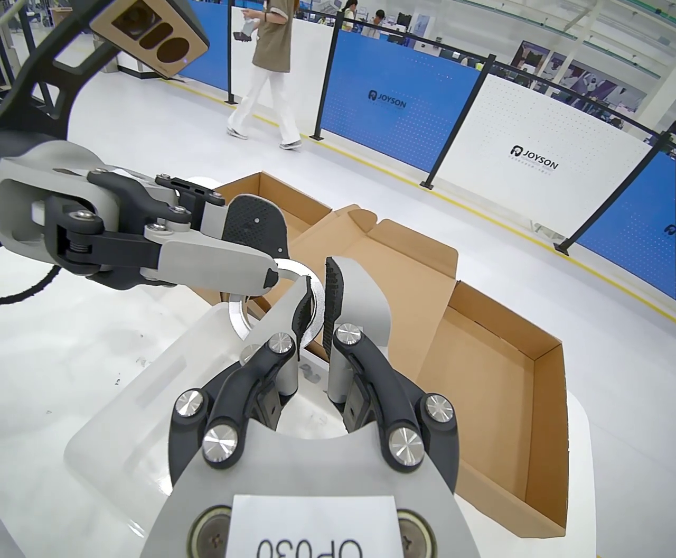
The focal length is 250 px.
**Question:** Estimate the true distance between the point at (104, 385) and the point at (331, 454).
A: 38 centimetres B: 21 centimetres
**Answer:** A

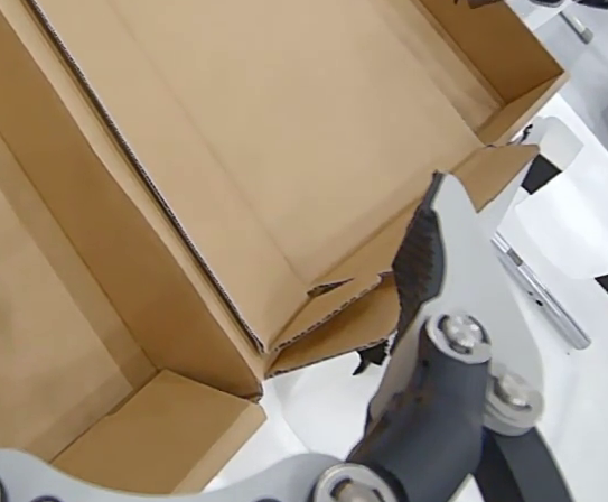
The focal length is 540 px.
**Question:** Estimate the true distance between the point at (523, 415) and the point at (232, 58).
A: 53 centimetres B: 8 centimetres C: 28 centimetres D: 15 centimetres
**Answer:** C

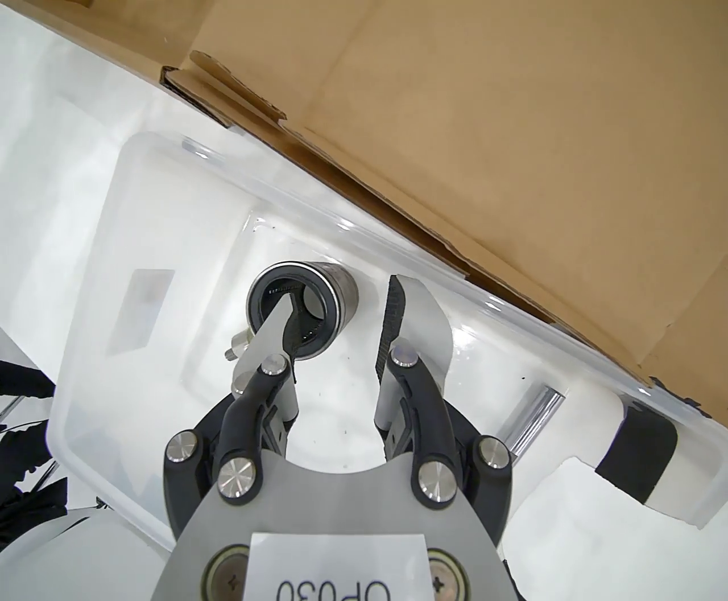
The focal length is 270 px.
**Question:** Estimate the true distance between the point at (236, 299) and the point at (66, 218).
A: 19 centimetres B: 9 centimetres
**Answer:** A

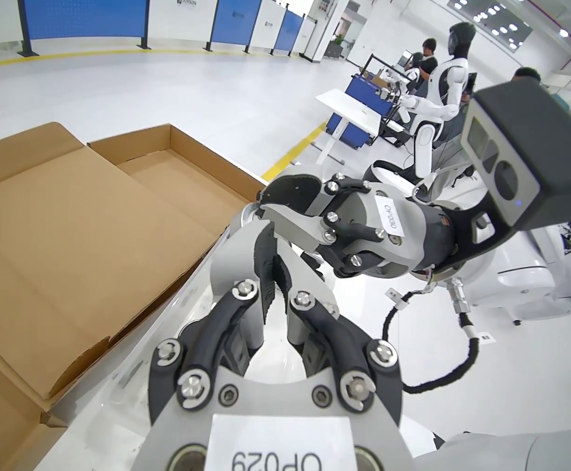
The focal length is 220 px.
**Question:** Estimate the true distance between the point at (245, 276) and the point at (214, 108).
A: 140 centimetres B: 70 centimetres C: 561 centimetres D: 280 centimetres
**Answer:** D

